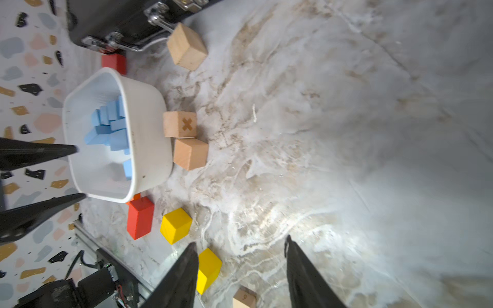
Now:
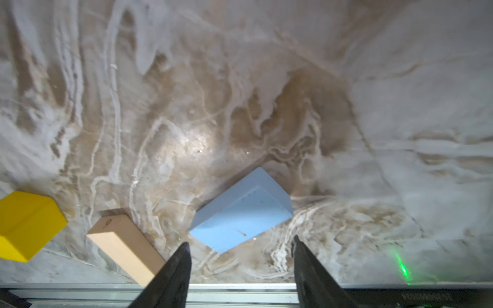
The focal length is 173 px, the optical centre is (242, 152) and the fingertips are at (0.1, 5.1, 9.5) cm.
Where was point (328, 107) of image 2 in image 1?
out of view
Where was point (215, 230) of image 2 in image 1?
out of view
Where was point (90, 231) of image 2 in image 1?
[234, 296]
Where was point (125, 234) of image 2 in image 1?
out of view
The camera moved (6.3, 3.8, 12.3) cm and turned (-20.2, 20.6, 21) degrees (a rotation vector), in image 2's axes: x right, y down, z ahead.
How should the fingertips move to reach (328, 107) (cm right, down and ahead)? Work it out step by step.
Match in image 1: out of view, so can't triangulate
Estimated depth ≈ 7.7 cm
Right of the camera = (x − centre x) × depth / focal length = (328 − 242) × 7.7 / 173 = 3.8 cm
Down from the camera = (y − centre y) × depth / focal length = (107 − 152) × 7.7 / 173 = -2.0 cm
From the fingertips = (right, down, depth) − fingertips = (3.8, -2.0, 7.7) − (0.1, 5.1, 9.5) = (3.7, -7.1, -1.8) cm
If I closed now, would that point be between the fingertips? no
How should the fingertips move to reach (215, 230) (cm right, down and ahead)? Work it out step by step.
Match in image 1: out of view, so can't triangulate
Estimated depth ≈ 10.4 cm
Right of the camera ≈ -1.6 cm
Down from the camera ≈ 4.4 cm
From the fingertips = (right, down, depth) − fingertips = (-1.6, 4.4, 10.4) − (0.1, 5.1, 9.5) = (-1.7, -0.7, 0.9) cm
If I closed now, would that point be between the fingertips? maybe
